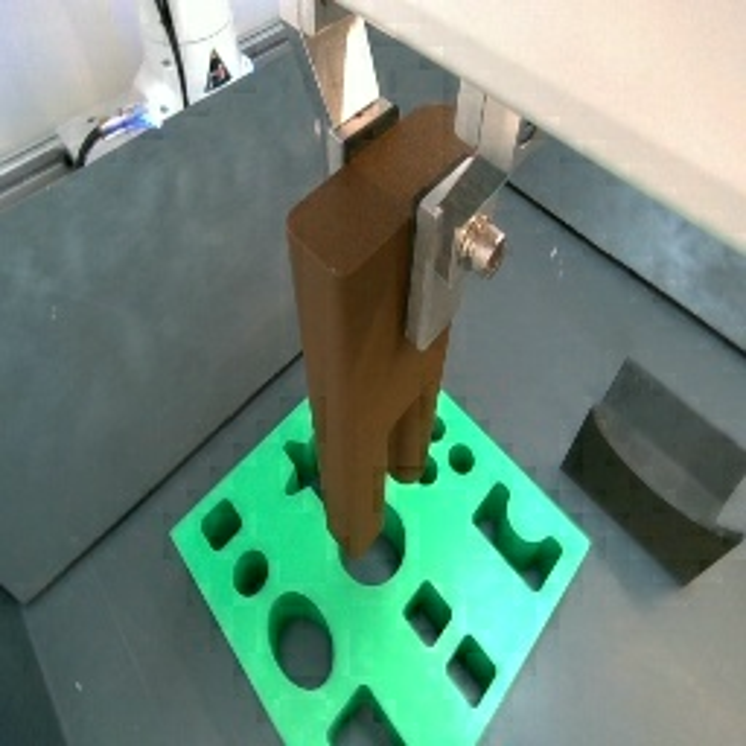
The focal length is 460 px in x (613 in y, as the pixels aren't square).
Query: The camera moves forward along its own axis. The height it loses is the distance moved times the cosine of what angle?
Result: Around 38 degrees.
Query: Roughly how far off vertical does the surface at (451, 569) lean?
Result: Around 90 degrees.
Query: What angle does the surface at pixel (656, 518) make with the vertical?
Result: Around 0 degrees.
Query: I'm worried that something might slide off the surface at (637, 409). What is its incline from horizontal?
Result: Around 62 degrees.
